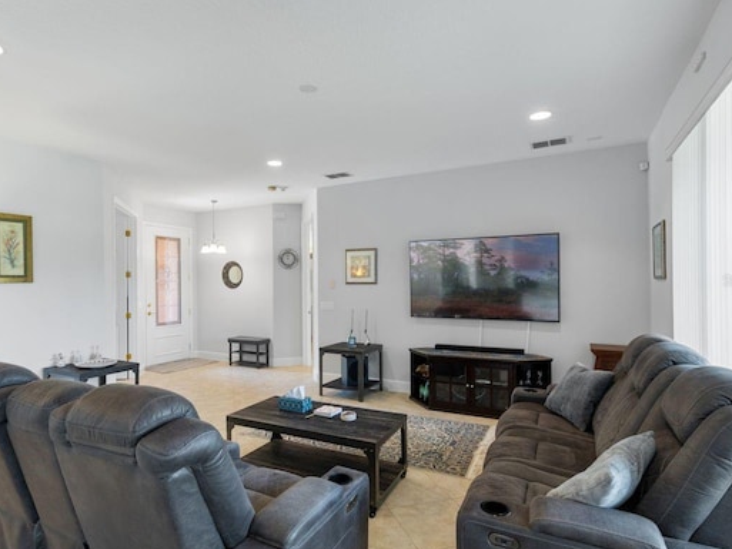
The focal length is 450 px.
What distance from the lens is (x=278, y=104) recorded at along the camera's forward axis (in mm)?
3318

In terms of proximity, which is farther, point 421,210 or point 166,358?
point 166,358

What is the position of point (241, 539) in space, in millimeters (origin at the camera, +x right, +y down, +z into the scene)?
(-399, 848, 1413)

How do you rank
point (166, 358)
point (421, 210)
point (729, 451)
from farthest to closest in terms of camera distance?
point (166, 358) > point (421, 210) > point (729, 451)

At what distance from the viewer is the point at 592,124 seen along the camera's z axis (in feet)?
13.2

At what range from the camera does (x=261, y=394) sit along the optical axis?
555 centimetres

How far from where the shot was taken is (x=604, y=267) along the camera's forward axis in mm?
4791

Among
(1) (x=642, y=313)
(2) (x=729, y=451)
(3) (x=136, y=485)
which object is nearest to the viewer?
(3) (x=136, y=485)

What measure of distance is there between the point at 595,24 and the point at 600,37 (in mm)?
159

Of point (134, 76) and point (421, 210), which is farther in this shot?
point (421, 210)

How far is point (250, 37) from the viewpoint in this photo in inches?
94.3

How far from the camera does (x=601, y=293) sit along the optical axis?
4798mm

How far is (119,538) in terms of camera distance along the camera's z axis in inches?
53.7

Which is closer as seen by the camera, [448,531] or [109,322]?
[448,531]

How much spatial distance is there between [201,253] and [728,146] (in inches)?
290

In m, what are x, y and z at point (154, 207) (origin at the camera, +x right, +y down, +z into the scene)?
(-3.54, -1.12, 7.36)

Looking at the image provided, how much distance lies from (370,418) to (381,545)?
33.8 inches

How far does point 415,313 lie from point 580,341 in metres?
1.77

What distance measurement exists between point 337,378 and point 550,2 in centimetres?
494

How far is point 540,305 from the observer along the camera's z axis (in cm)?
496

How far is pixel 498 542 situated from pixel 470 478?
5.86 ft

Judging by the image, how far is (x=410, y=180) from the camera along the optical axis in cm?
566

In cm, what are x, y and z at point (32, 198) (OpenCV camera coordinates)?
(-311, -70, 402)
